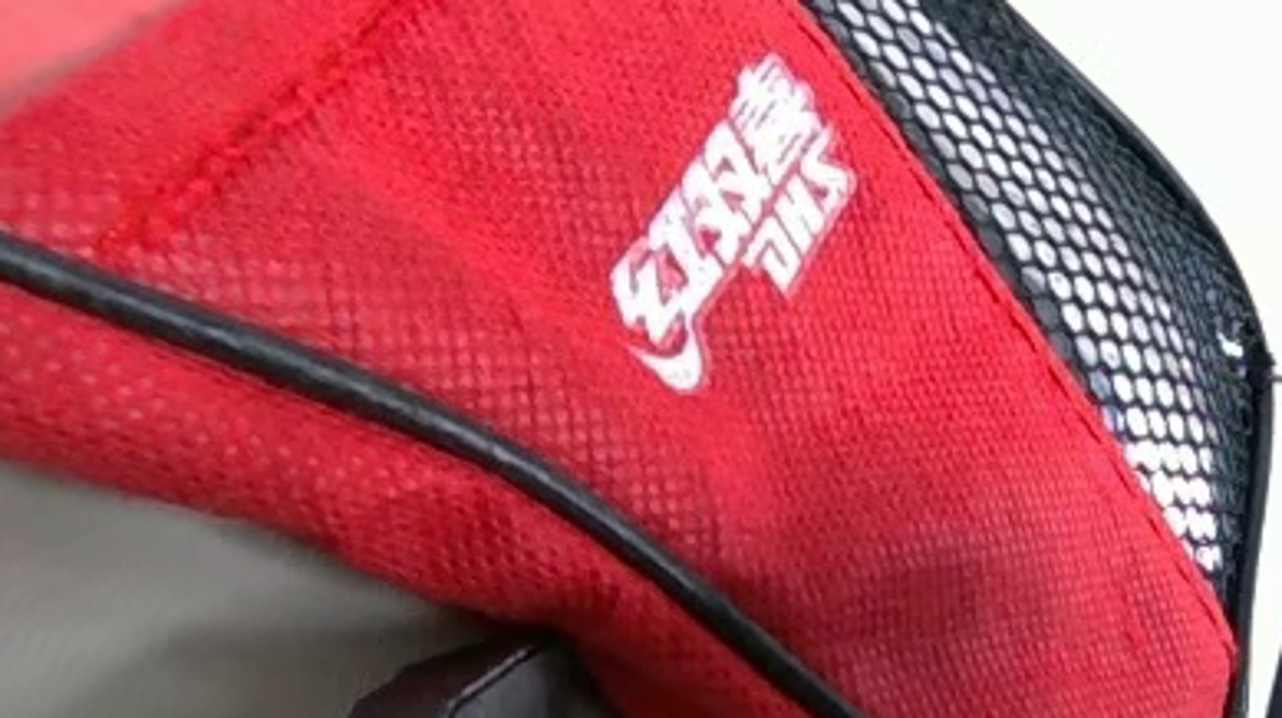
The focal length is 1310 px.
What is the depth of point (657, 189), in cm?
11.3
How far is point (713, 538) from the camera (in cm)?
10.0
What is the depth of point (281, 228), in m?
0.083
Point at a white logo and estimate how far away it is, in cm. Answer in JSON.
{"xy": [759, 199], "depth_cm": 12.2}
